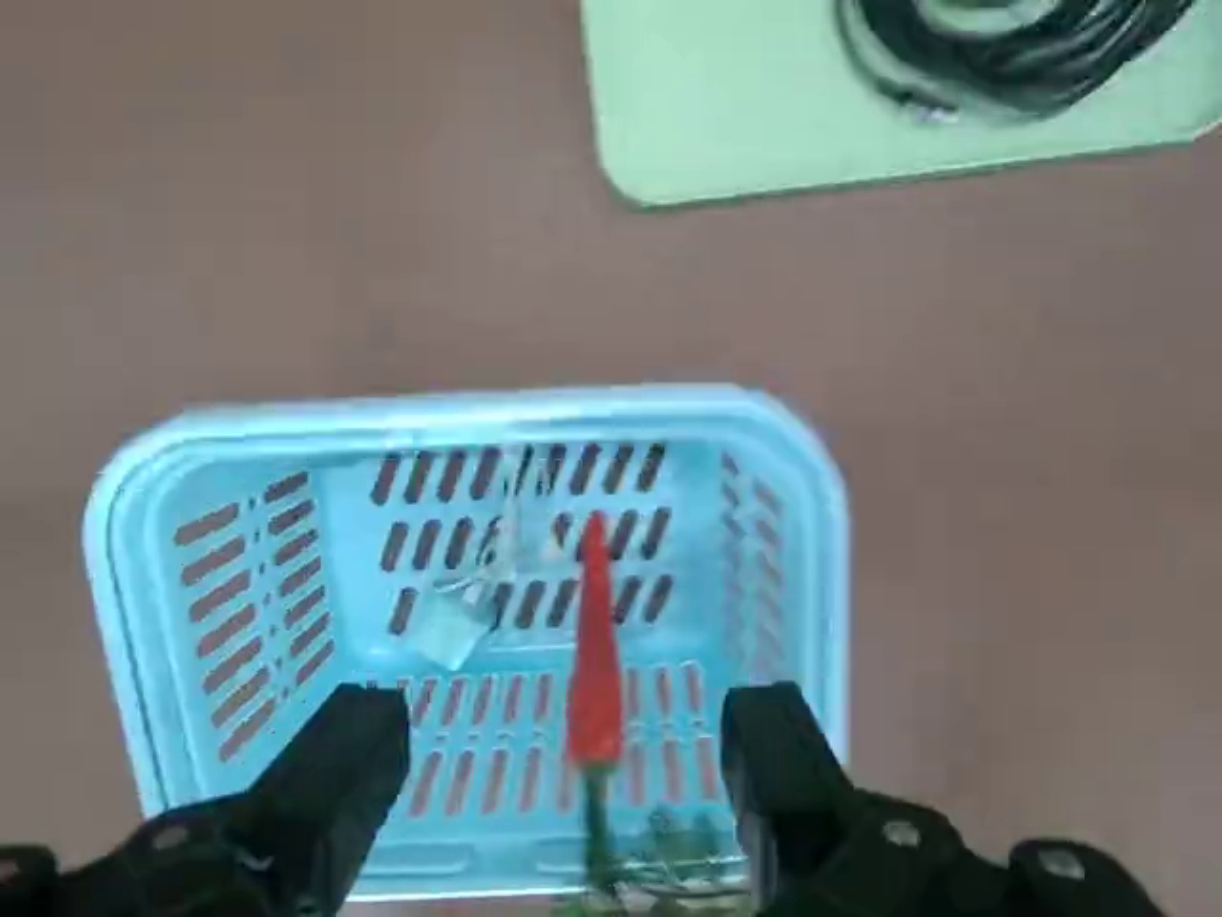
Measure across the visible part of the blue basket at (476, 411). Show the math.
Actual size ≈ 32.6 cm
Opposite edges: (108, 659), (848, 630)
Size in the image = √((848 − 108)² + (659 − 630)²) = 741 px
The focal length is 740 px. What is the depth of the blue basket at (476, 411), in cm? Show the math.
Depth = focal length × actual size ÷ size in the image = 740 × 32.6 ÷ 741 = 32.6 cm
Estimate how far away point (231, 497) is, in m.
0.38
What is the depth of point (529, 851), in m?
0.36
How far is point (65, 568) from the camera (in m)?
0.50
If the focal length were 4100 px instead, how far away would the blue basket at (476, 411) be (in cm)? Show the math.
Depth = focal length × actual size ÷ size in the image = 4100 × 32.6 ÷ 741 = 180.4 cm
